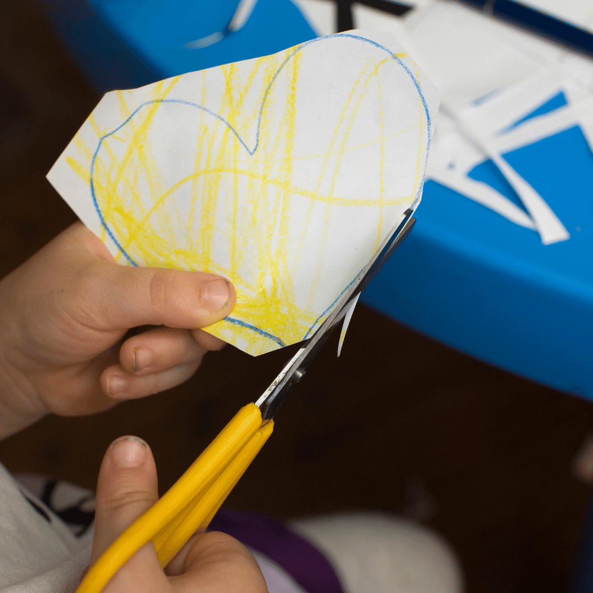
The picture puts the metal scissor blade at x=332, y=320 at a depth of 0.21 m.
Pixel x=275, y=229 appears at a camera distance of 0.22 m.
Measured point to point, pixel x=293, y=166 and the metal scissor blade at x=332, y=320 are 0.04 m apart.
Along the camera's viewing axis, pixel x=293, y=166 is 0.21 m out.
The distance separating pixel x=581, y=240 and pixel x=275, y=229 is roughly 0.09 m.
